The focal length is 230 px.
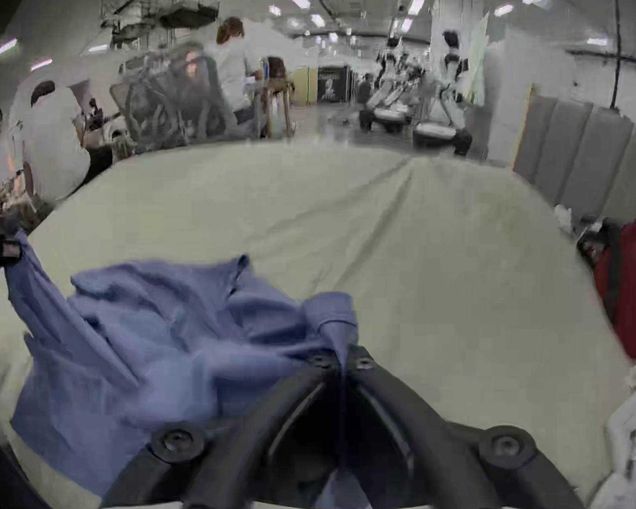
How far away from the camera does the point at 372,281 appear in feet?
0.970

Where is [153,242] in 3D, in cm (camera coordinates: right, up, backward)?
(-31.4, 2.0, -37.7)

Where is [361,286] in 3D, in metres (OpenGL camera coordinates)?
(0.055, -0.041, -0.291)

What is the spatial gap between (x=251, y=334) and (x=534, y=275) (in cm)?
43.0

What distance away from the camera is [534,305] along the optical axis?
23.5cm

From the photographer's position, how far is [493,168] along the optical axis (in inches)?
26.45

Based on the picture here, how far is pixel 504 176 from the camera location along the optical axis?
0.609 m

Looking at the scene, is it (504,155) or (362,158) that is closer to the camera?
(362,158)

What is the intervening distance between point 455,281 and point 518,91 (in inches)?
117.82

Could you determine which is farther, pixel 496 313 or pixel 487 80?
pixel 487 80

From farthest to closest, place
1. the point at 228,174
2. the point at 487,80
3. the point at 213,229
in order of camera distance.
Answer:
the point at 487,80, the point at 228,174, the point at 213,229

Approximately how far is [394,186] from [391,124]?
10.340ft

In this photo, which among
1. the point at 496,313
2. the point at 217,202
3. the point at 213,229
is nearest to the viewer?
the point at 496,313

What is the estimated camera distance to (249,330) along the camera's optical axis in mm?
198

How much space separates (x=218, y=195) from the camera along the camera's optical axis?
504 mm

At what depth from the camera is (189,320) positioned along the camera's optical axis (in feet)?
0.674

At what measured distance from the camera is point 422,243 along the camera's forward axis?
0.351 metres

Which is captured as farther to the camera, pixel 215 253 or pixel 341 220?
pixel 341 220

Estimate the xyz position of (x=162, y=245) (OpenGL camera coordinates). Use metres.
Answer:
(-0.284, 0.013, -0.369)

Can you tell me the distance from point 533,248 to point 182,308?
57.7 cm

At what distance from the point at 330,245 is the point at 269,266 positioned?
0.319 ft

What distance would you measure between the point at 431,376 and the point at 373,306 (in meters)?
0.105

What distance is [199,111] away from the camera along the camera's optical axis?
1.087 meters
